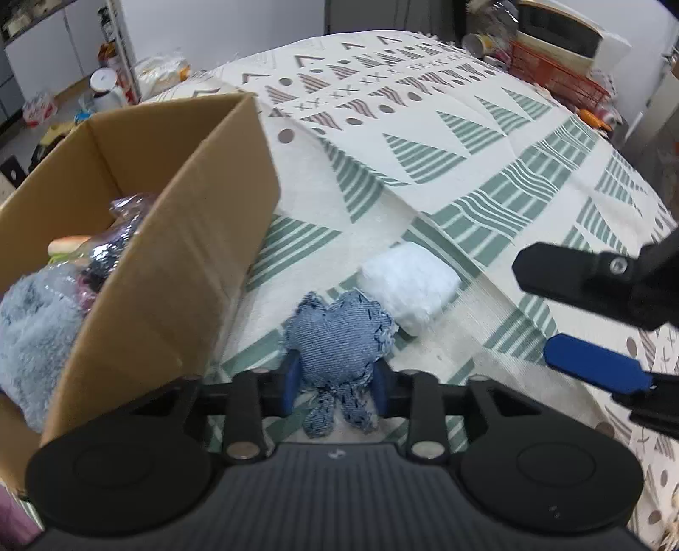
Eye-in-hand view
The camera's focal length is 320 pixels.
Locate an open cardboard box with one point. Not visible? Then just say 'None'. x=178, y=271
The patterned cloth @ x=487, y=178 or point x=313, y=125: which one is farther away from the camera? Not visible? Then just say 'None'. point x=313, y=125
